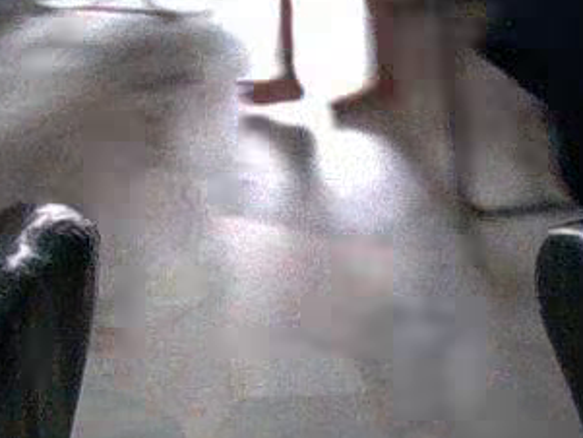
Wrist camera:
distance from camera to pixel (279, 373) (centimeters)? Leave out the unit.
102.7

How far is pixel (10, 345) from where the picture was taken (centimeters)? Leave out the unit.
6.7

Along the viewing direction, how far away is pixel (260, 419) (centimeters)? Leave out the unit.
97.8

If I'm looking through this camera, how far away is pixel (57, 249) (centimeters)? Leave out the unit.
8.5

